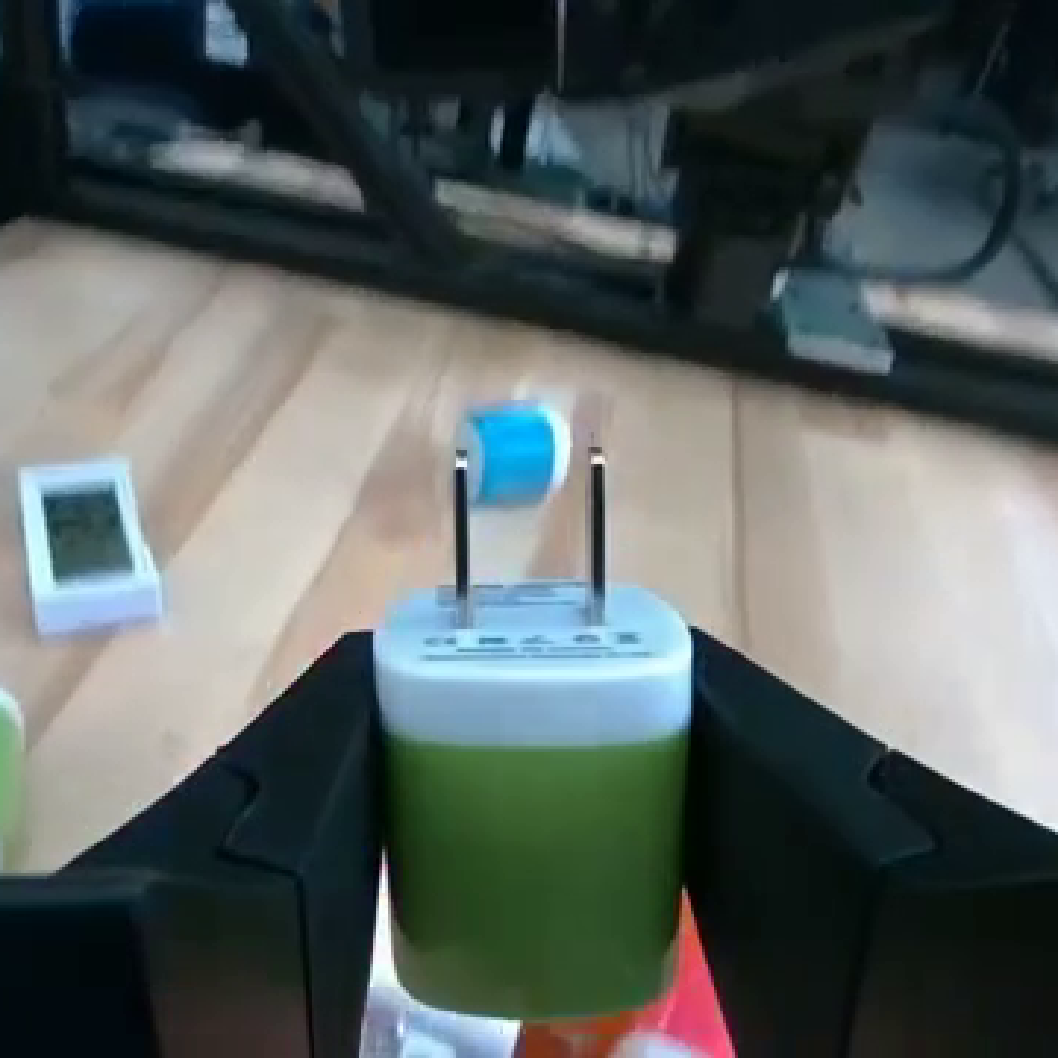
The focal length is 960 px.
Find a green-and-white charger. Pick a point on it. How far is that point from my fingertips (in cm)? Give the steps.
Where the fingertips would meet: at (543, 682), depth ≈ 10.9 cm
Green-and-white charger: at (527, 777), depth ≈ 8.4 cm
Ahead = object depth - fingertip depth = 8.4 - 10.9 = -2.5 cm
Right of the fingertips ≈ -0.4 cm
Down from the fingertips ≈ 0.4 cm
Total distance = √(ahead² + right² + down²) = √((-2.5)² + (-0.4)² + 0.4²) = 2.6 cm
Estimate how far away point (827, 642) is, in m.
0.321
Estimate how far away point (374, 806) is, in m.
0.088
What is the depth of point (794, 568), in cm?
35.2
